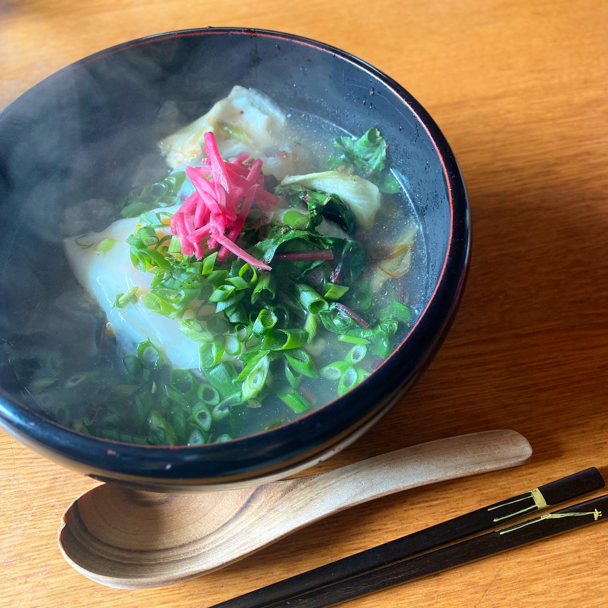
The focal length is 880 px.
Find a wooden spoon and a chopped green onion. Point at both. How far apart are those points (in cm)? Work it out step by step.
Wooden spoon: at (252, 514), depth ≈ 30.0 cm
Chopped green onion: at (284, 339), depth ≈ 31.3 cm
Difference in the image plane ≈ 6.0 cm
Depth difference = 31.3 − 30.0 = 1.3 cm
Straight-line distance = √(difference in the image plane² + depth difference²) = √(6.0² + 1.3²) = 6.1 cm
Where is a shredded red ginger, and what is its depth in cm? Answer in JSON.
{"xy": [221, 204], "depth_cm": 32.7}
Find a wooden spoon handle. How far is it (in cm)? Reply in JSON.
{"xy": [417, 467], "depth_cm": 30.4}
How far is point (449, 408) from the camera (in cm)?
32.7
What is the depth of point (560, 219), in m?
0.373
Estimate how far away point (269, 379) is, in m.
0.309
